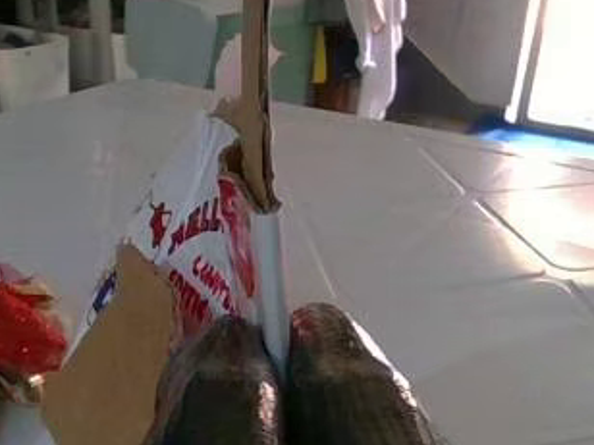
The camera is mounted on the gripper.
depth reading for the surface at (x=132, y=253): 6 in.
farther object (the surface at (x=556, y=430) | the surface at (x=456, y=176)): The surface at (x=456, y=176).
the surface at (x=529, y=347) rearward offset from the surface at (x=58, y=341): 3 in.
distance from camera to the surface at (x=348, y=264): 16 in.
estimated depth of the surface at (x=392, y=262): 17 in.
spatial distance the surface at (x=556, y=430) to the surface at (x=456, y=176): 11 in.
